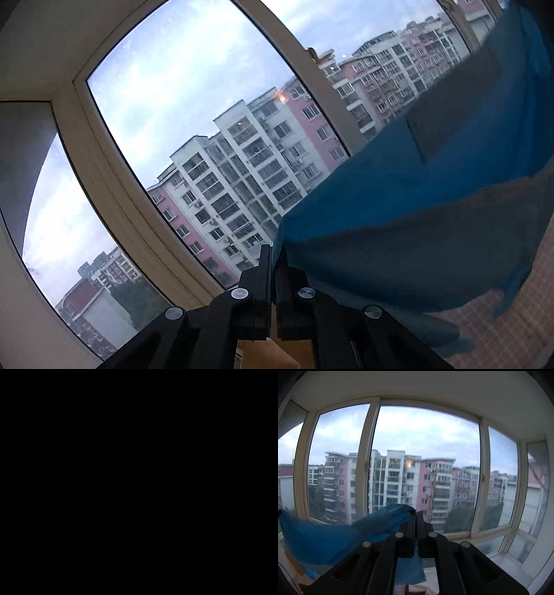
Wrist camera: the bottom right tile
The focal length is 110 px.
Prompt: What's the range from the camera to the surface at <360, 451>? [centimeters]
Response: 56.2

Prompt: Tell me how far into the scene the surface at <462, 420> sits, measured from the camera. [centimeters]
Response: 65.0

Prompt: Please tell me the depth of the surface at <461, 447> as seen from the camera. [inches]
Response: 26.5

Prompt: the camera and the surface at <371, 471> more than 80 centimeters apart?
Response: No.

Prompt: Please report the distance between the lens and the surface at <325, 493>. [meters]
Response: 0.613

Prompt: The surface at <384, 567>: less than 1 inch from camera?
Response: No.

